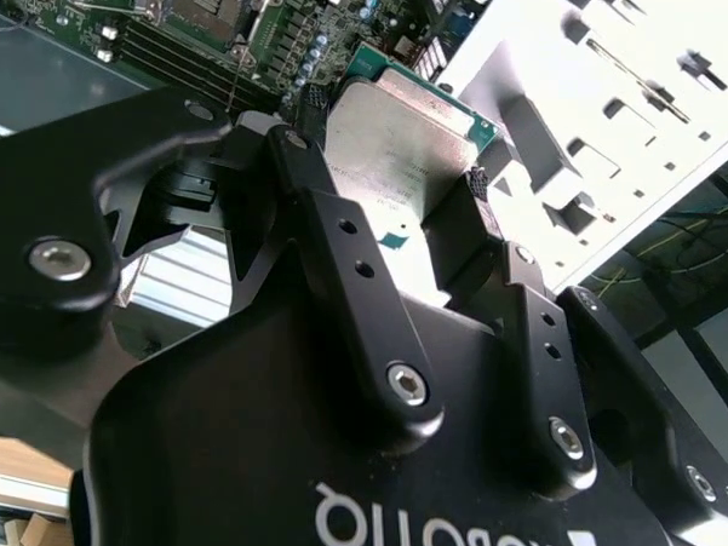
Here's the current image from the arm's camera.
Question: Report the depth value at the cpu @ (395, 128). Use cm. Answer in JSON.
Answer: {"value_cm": 14.3}

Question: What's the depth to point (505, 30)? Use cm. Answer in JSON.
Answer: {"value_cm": 25.8}

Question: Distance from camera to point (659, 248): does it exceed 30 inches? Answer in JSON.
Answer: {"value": true}

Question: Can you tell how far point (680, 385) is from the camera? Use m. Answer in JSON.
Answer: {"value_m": 1.726}

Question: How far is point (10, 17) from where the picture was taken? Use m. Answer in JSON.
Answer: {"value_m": 0.371}

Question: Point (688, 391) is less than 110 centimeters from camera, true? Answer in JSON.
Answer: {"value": false}

